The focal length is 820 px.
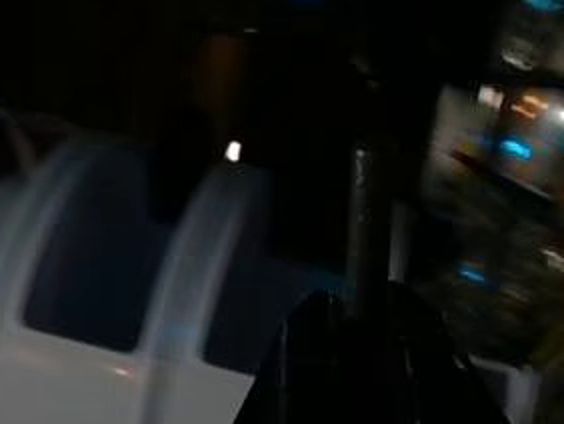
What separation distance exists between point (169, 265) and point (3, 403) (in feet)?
0.409

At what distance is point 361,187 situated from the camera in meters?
0.098

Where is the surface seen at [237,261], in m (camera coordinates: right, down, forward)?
(-0.027, 0.029, 0.494)

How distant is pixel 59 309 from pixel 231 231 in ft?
0.372

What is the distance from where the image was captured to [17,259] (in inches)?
18.39

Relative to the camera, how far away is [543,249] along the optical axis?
0.843ft

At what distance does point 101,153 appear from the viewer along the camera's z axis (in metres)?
0.512

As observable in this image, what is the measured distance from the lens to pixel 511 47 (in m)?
0.349

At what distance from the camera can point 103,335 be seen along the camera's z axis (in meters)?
0.480

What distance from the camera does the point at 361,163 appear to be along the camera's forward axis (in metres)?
0.098

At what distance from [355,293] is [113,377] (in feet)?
1.253

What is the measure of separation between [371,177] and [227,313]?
0.395 metres

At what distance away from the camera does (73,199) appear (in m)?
0.489

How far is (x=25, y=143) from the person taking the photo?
52.9cm

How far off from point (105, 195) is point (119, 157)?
0.028 metres

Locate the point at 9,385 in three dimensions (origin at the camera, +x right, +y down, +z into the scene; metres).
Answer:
(-0.155, 0.098, 0.464)

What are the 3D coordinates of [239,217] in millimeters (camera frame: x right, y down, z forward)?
(-26, 2, 484)

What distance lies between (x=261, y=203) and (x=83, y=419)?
0.566 feet
